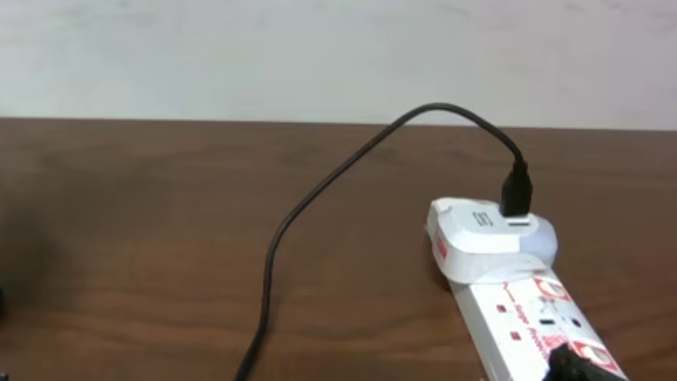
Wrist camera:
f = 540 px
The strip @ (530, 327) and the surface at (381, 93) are 344 mm apart.
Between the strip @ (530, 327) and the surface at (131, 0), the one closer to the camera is the strip @ (530, 327).
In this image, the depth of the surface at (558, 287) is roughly 339 mm.
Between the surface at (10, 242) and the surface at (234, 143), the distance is 242 mm.
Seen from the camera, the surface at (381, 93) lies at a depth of 596 mm.
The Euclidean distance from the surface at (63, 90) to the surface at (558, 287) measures 518 mm.
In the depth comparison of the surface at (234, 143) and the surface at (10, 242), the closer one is the surface at (10, 242).
